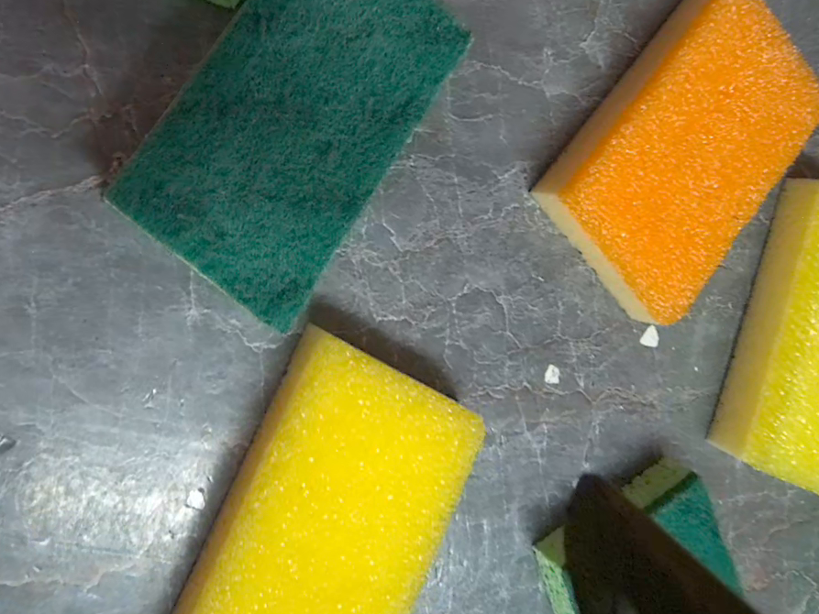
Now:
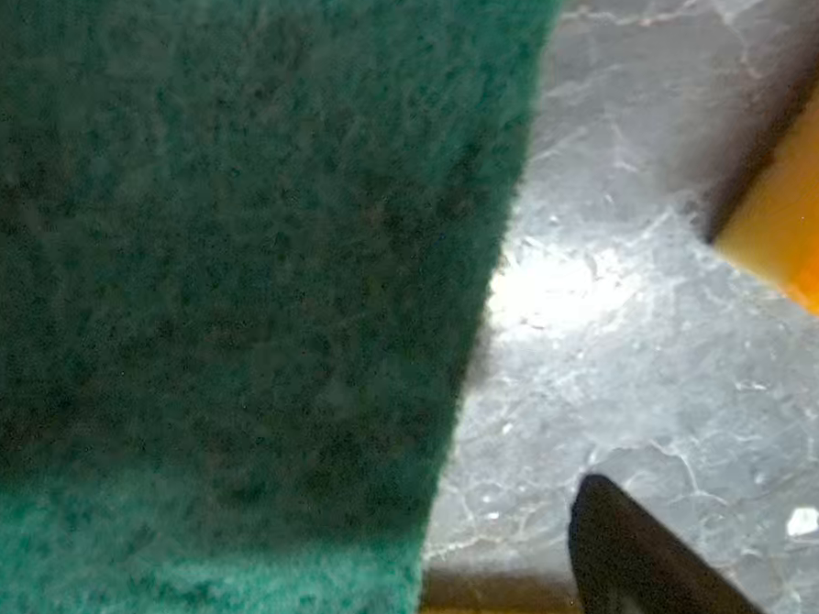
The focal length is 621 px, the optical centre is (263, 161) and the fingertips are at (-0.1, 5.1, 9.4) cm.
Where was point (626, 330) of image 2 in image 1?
[491, 221]
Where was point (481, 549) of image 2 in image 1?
[404, 326]
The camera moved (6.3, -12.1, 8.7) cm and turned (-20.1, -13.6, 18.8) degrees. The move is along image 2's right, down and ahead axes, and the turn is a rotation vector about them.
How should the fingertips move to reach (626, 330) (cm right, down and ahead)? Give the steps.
Match in image 1: (491, 221)
Lens distortion: small
Without the rotation = (491, 221) rotated by (20.1, 13.6, -18.8) degrees = (665, -126)
Disparity in y = -126 - 330 = -456 px
Pixels from centre = -126 - 161 = -287 px
Depth = (focal length * move down - pixels from centre * move ahead) / disparity = (621 * (-12.1) - (-287) * 8.7) / (-456) = (-7514.1 - (-2496.9)) / (-456) = -5017.2 / (-456) = 11.0 cm
Right of the camera: about 6.5 cm
Down from the camera: about 2.8 cm
From the fingertips = (right, down, depth) - fingertips = (6.5, 2.8, 11.0) - (-0.1, 5.1, 9.4) = (6.6, -2.3, 1.6) cm
Between the fingers? no
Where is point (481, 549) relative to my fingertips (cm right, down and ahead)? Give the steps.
Match in image 1: (404, 326)
Lens distortion: small
Without the rotation = (404, 326) rotated by (20.1, 13.6, -18.8) degrees = (580, 28)
Disparity in y = 28 - 549 = -521 px
Pixels from centre = 28 - 161 = -133 px
Depth = (focal length * move down - pixels from centre * move ahead) / disparity = (621 * (-12.1) - (-133) * 8.7) / (-521) = (-7514.1 - (-1157.1)) / (-521) = -6357 / (-521) = 12.2 cm
Right of the camera: about 4.3 cm
Down from the camera: about 7.1 cm
From the fingertips = (right, down, depth) - fingertips = (4.3, 7.1, 12.2) - (-0.1, 5.1, 9.4) = (4.4, 2.0, 2.8) cm
Between the fingers? no
